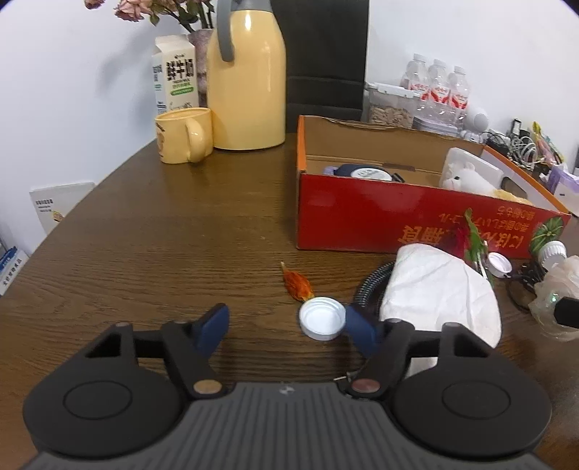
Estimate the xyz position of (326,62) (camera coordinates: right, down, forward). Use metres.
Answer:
(0.078, -0.365, 0.458)

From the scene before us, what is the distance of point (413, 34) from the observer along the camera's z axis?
1.554 feet

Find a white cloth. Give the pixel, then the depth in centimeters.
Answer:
(440, 289), 14.9 centimeters

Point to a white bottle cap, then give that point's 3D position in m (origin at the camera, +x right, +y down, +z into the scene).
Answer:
[321, 318], at (0.021, 0.048, 0.163)

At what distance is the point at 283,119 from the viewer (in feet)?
1.478

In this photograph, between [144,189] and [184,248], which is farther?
[144,189]

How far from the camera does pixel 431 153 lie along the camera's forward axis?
14.87 inches

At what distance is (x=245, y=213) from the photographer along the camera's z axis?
0.276 metres

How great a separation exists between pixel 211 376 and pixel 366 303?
0.132 meters

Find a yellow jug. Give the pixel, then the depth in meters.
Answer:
(248,76), 0.361 meters

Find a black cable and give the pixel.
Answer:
(369, 286)

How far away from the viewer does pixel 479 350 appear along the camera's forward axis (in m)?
0.071

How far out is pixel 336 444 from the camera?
41mm

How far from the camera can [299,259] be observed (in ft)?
0.724

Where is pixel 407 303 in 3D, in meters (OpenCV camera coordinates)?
(0.072, 0.037, 0.148)

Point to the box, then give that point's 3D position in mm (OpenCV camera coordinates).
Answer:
[416, 221], at (104, -17, 200)

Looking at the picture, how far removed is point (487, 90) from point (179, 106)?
820 mm

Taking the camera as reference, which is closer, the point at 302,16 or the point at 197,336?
the point at 197,336

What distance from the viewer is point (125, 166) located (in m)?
0.404

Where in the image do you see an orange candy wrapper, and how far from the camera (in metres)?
[298,284], 0.184 metres

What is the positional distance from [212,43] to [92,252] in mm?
358

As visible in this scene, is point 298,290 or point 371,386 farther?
point 298,290

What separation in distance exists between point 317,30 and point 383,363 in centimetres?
57.7
